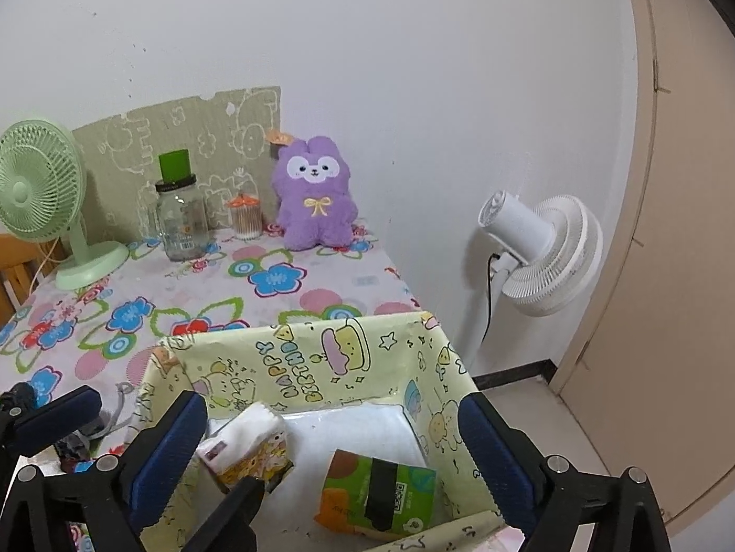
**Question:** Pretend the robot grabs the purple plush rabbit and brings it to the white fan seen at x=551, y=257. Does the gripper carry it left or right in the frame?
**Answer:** right

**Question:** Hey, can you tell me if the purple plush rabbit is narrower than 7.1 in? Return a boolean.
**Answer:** true

